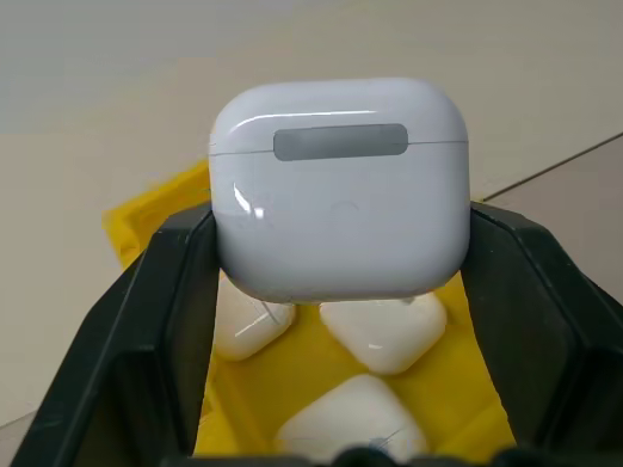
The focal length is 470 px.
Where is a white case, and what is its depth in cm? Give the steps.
Location: (341, 188)
Edge pixels: (212, 196), (468, 184)
Span in pixels = √((468 − 212)² + (196 − 184)²) = 256 px
True span ≈ 4.9 cm
Depth = focal length × true span / span in pixels = 470 × 4.9 / 256 = 9.0 cm
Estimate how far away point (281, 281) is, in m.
0.09
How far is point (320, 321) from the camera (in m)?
0.24
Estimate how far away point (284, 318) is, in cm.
23.6
